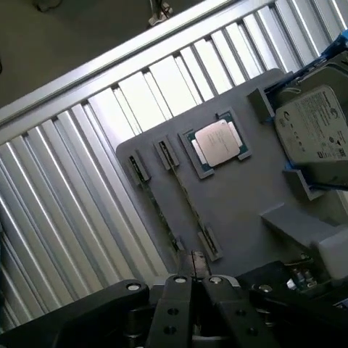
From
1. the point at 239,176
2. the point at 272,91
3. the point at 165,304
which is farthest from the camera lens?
the point at 239,176

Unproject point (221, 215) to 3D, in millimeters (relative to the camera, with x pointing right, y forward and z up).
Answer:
(54, 327, -48)

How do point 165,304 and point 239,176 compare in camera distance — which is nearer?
point 165,304

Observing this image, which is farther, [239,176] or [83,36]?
[83,36]

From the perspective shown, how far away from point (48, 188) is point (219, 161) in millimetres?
204

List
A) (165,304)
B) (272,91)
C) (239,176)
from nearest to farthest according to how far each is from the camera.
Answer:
(165,304), (272,91), (239,176)

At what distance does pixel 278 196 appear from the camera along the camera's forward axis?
0.33 metres

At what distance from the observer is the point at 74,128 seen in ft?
1.09

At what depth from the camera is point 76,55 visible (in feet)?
3.90

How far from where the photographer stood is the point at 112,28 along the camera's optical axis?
118.2cm

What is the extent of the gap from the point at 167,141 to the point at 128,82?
3.54 inches

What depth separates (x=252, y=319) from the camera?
0.260ft

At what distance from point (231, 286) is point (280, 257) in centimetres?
25.0

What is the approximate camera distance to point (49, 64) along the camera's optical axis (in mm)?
1189

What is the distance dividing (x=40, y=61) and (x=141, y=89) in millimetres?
1075

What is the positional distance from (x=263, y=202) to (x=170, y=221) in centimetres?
10.9

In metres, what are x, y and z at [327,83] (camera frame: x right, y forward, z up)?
(0.107, 0.201, 0.063)

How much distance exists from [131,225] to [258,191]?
0.15 meters

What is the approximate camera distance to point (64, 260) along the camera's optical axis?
0.34 meters

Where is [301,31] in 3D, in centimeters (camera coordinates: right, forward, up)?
(14.7, 33.0, 16.5)

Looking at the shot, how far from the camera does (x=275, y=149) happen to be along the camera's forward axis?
1.063ft

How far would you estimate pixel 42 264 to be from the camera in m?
0.34
